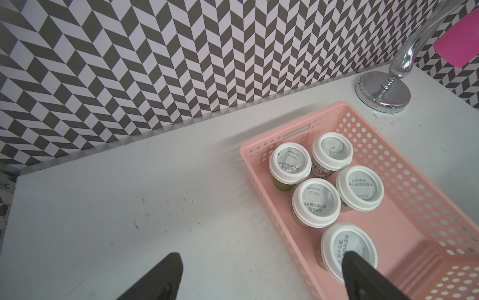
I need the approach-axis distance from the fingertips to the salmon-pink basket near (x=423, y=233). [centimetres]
15.3 centimetres
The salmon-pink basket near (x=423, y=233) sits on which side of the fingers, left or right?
Right
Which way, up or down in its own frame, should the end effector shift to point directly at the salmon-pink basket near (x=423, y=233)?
Down
